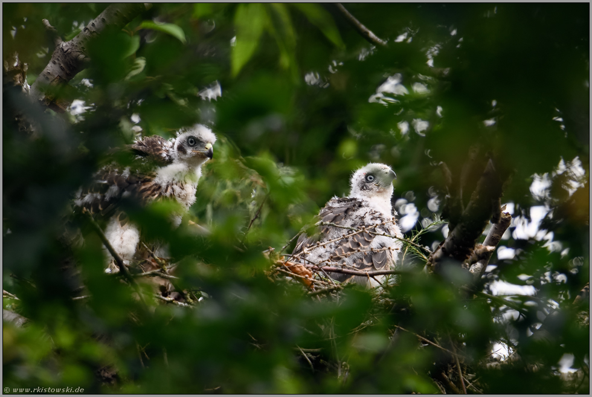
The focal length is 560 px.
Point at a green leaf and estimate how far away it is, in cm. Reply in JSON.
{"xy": [284, 37], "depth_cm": 57.1}
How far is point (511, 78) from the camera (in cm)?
43.9
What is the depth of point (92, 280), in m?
0.471
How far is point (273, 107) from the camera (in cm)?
46.4
